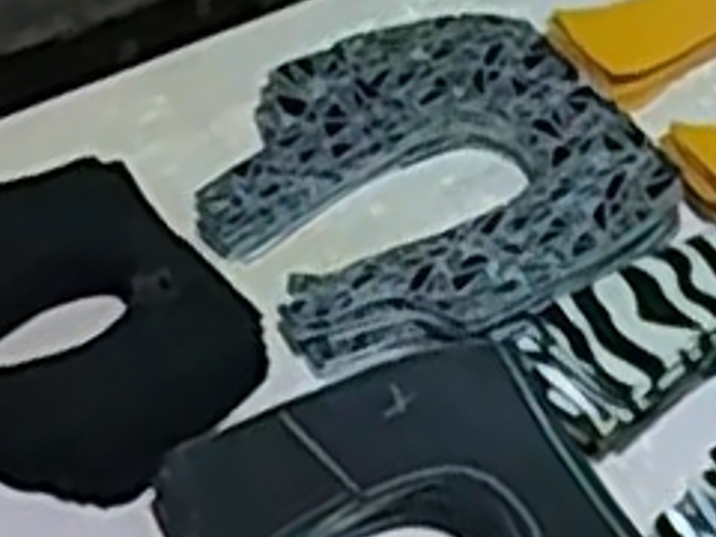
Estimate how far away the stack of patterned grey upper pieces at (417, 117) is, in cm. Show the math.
Edge pixels: (278, 326), (641, 128)
True size ≈ 18.8 cm
Size in pixels = √((641 - 278)² + (326 - 128)²) = 413 px
Focal length ≈ 1760 px
Distance = focal length × true size / size in pixels = 1760 × 18.8 / 413 = 80.1 cm
